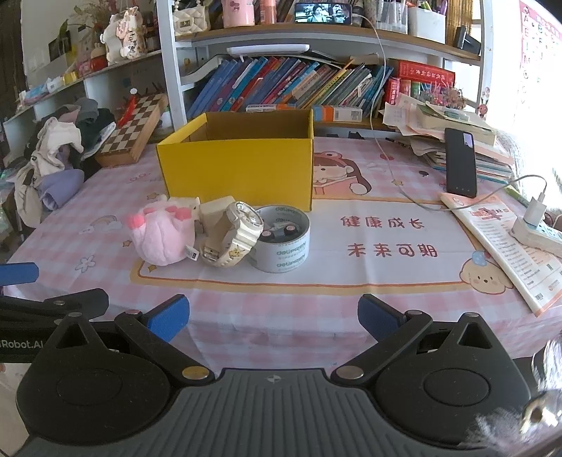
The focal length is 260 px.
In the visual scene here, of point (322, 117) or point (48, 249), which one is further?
point (322, 117)

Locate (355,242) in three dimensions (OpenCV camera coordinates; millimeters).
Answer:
(113, 11, 339)

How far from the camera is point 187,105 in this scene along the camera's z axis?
2.329 feet

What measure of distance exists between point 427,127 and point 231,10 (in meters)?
0.566

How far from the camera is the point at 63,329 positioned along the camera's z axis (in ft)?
0.206

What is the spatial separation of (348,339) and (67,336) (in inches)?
9.56

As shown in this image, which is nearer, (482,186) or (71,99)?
(482,186)

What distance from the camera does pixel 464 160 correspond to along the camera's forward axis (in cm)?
42.8

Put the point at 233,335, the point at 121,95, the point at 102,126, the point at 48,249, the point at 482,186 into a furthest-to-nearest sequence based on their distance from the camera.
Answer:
1. the point at 121,95
2. the point at 102,126
3. the point at 482,186
4. the point at 48,249
5. the point at 233,335

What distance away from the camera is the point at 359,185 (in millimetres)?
462

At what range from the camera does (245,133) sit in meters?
0.522

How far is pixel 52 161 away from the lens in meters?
0.493

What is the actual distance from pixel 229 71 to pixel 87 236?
1.990ft

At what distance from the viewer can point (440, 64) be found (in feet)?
2.258

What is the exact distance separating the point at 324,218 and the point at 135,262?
279mm

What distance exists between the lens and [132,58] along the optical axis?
57.4 centimetres

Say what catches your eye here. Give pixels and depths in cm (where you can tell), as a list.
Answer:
- cream wristwatch (233, 235): 27.1 cm
- black phone (460, 161): 43.1 cm
- white power strip (537, 235)
- pink plush paw (161, 235): 28.2 cm
- printed booklet (505, 246)
- cream block (217, 212)

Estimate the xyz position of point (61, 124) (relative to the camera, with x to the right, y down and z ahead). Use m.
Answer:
(-0.613, -0.318, 0.531)
